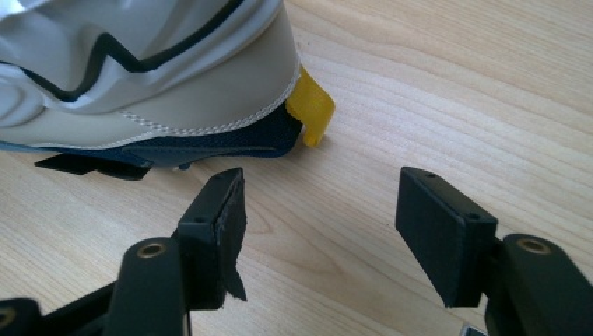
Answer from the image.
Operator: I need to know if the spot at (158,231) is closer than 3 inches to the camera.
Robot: No
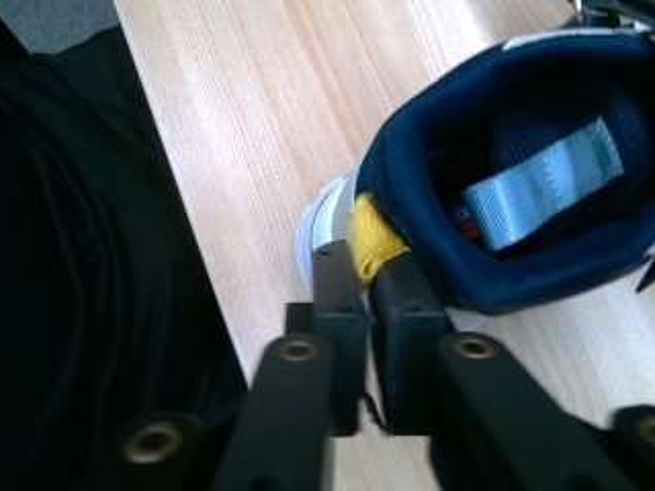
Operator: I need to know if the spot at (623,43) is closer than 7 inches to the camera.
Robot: Yes
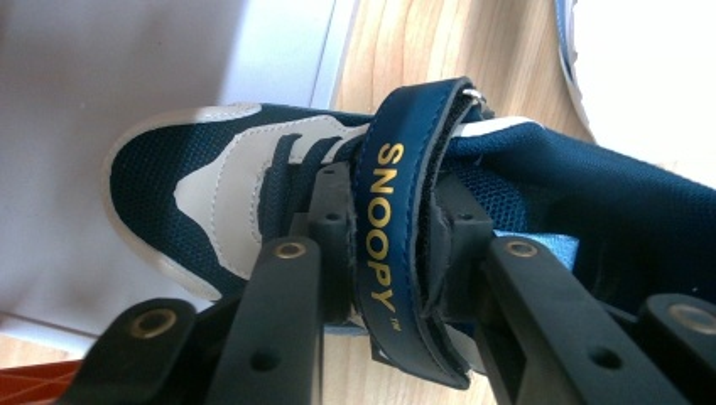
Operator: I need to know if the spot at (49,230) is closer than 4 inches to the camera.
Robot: No
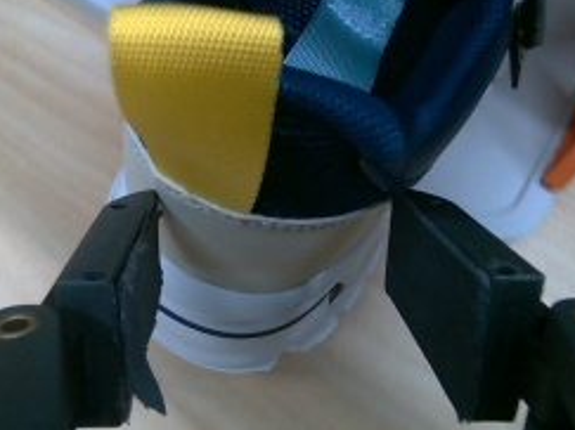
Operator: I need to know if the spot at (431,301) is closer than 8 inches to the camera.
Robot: Yes
